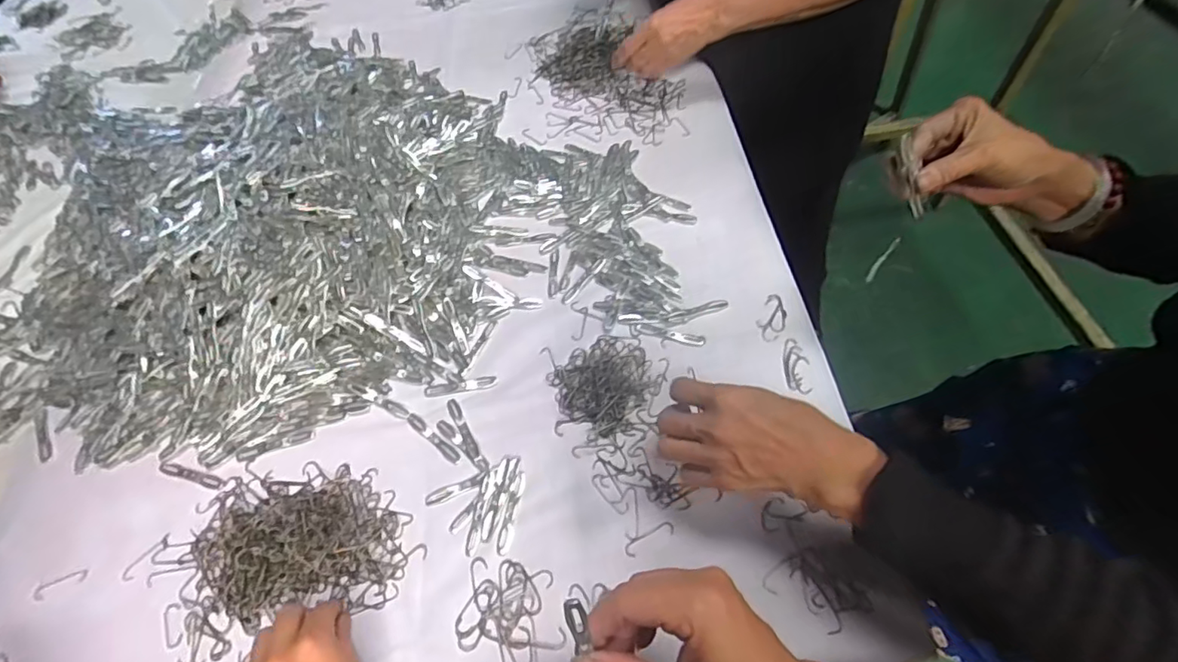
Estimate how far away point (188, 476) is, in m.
0.516
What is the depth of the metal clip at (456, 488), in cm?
50.3
